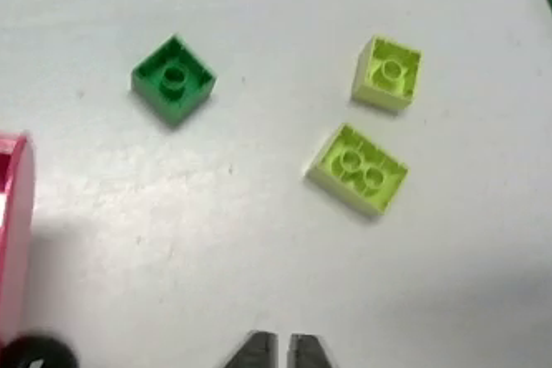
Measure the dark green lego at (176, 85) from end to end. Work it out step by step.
True size ≈ 3.5 cm
Edge pixels: (150, 56), (196, 108)
Size in pixels = sqrt((196 - 150)^2 + (108 - 56)^2) = 69 px
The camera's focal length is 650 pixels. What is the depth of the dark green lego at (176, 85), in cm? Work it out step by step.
Distance from the camera = focal length * true size / size in pixels = 650 * 3.5 / 69 = 33.0 cm
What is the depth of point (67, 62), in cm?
34.8
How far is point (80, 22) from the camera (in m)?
0.35
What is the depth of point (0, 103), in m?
0.34
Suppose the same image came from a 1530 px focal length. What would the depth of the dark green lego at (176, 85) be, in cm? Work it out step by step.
Distance from the camera = focal length * true size / size in pixels = 1530 * 3.5 / 69 = 77.6 cm
